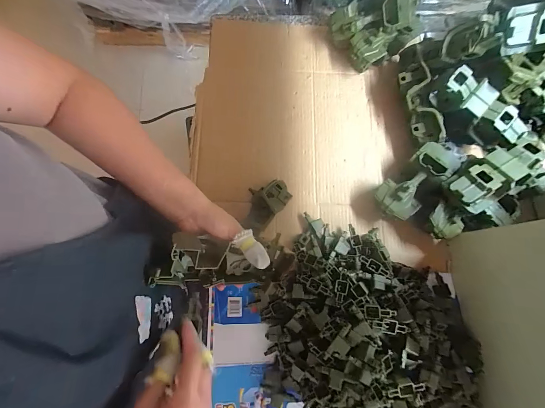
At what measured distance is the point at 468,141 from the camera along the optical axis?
59.0 cm

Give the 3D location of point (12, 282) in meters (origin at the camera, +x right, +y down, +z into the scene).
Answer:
(-0.144, 0.044, 0.148)

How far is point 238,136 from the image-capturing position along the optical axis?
601 millimetres

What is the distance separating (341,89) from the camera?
0.615 meters

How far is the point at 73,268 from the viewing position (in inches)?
7.00

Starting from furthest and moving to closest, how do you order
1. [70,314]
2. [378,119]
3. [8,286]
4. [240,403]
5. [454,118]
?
[378,119]
[454,118]
[240,403]
[70,314]
[8,286]

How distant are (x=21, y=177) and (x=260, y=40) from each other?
61.2 centimetres

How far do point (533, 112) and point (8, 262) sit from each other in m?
0.783

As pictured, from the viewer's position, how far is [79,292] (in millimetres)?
184

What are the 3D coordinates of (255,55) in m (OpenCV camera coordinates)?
(-0.040, -0.349, 0.624)

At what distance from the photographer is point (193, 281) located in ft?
1.048

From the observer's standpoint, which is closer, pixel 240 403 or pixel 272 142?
pixel 240 403

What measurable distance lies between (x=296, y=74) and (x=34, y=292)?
24.11 inches

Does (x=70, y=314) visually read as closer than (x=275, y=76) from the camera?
Yes

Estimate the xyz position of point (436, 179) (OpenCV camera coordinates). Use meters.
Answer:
(0.314, -0.048, 0.511)

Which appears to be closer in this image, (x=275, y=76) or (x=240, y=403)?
(x=240, y=403)

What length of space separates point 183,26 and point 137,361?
1.550 m

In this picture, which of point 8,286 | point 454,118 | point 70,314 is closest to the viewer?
point 8,286

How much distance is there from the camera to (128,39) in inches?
56.69

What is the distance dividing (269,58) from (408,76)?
305 mm

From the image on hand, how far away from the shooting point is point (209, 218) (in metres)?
0.319

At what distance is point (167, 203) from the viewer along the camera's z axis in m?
0.317

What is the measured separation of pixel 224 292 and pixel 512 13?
2.341 ft
